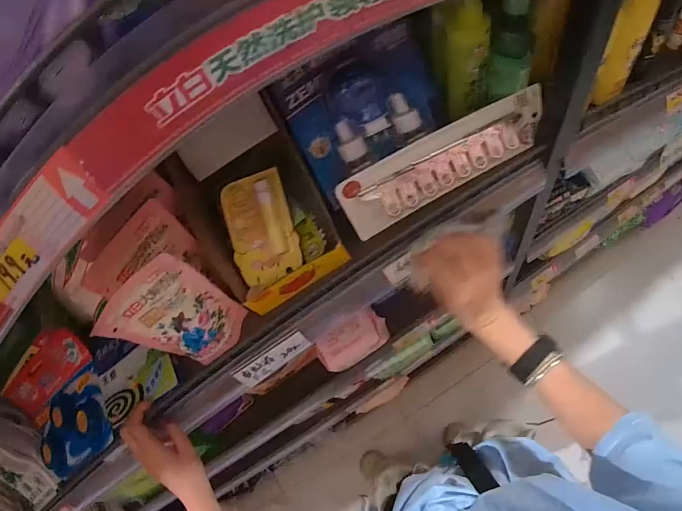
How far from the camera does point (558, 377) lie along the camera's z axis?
378 mm

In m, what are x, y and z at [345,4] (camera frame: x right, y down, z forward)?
(-0.006, -0.105, 0.150)

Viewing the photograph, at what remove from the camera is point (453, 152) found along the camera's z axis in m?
0.394

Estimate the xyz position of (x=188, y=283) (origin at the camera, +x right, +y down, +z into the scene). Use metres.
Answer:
(-0.142, 0.023, 0.354)

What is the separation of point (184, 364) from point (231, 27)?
375mm

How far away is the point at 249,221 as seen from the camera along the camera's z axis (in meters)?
0.432

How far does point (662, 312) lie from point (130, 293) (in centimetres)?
166.8

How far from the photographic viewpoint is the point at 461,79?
0.362 m

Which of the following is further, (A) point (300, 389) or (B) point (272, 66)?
(A) point (300, 389)

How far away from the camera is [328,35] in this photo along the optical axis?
0.160 metres

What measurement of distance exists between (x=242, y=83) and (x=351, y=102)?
0.237 m

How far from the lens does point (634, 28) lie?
0.300 metres

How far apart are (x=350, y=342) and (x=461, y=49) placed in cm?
46.0

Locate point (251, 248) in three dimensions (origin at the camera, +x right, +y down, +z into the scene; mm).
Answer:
(-98, -8, 435)

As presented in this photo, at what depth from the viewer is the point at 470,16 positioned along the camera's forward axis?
0.963 feet

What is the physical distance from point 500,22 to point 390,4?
0.218 meters

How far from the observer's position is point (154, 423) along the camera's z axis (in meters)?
0.414

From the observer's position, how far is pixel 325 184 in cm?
43.3

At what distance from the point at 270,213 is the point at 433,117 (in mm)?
200
